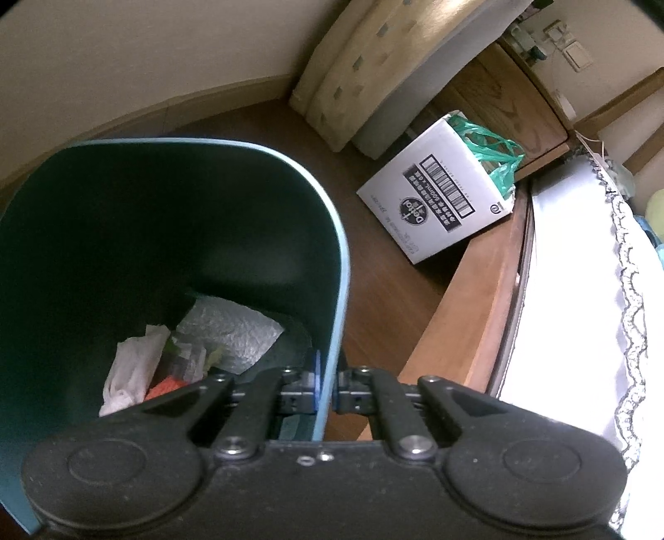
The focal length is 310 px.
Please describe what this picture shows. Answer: A black gripper is positioned at the rim of a dark green bin containing some discarded wrappers, with a white box, a curtain and wooden furniture with a white covering nearby.
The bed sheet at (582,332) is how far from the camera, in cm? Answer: around 21.7 cm
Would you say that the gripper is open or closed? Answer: Nearly closed, around the rim.
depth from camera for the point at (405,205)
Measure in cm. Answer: around 59.6 cm
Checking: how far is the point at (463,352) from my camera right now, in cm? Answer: around 29.9 cm
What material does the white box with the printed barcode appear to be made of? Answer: Cardboard.
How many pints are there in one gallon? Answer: There are eight pints in one gallon.
